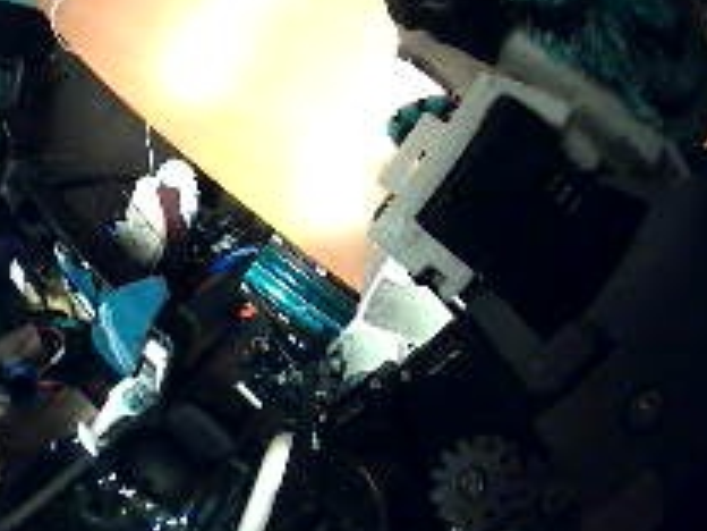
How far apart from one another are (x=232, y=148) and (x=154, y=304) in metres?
0.358

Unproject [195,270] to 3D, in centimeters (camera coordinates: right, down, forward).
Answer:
(-70.0, 4.9, 101.5)

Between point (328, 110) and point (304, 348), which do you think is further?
point (304, 348)

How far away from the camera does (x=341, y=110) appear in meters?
0.368

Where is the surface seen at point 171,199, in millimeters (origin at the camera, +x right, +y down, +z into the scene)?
(-778, -260, 894)

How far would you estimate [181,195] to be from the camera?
0.920 meters

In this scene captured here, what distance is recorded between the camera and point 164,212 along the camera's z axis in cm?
89.0

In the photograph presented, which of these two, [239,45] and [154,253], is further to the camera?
[154,253]

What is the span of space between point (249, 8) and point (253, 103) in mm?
207

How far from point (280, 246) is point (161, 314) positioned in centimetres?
29.7

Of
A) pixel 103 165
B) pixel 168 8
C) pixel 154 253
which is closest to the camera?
pixel 168 8

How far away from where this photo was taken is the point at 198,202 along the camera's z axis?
3.107ft

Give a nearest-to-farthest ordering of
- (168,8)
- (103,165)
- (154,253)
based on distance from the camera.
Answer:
(168,8) < (154,253) < (103,165)

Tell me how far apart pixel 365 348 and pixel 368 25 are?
572 mm

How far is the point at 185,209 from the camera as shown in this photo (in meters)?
0.942

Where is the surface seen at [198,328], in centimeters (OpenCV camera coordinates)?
(-34.5, 16.0, 52.2)

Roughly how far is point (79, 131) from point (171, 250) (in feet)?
6.265

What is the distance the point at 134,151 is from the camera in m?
1.244

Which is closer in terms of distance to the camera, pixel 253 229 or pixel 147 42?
pixel 147 42

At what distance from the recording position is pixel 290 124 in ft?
1.250

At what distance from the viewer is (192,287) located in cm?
102.2

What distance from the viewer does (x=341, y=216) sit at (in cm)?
43.3

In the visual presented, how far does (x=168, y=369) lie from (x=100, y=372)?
36.7cm
